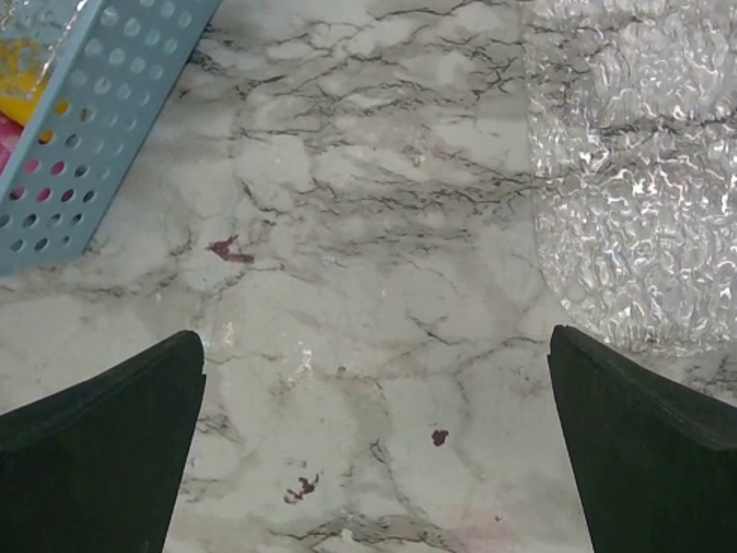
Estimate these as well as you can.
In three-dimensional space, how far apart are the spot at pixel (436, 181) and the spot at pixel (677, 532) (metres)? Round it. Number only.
0.22

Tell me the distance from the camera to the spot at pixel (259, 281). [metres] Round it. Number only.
0.32

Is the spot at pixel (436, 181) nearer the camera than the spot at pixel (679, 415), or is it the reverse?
spot at pixel (679, 415)

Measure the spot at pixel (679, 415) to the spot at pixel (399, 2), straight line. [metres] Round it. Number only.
0.25

